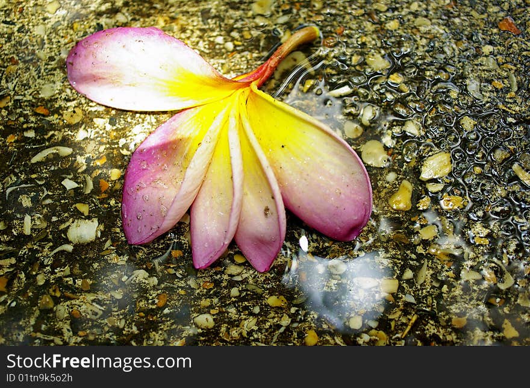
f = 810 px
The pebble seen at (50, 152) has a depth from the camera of 17.1 cm.
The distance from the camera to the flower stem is 17.1 cm.
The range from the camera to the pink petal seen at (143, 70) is 16.3 cm.
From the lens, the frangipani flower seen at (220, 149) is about 15.4 cm away.
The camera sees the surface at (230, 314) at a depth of 15.4 cm.
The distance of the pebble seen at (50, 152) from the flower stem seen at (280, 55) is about 5.2 cm.
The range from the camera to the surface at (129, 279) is 15.7 cm.
